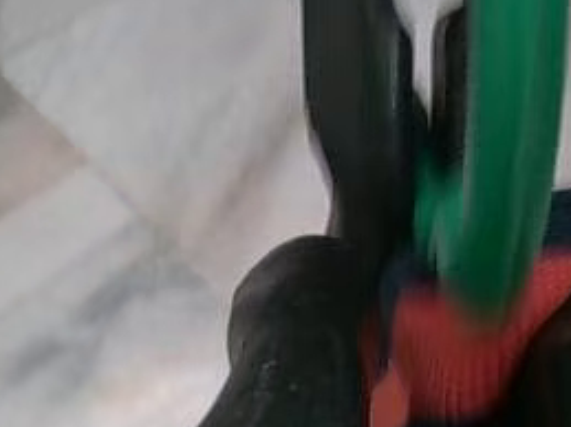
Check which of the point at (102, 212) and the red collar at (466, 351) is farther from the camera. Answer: the point at (102, 212)
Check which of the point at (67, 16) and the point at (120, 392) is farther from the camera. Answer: the point at (67, 16)
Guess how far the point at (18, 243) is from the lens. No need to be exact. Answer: roughly 105cm
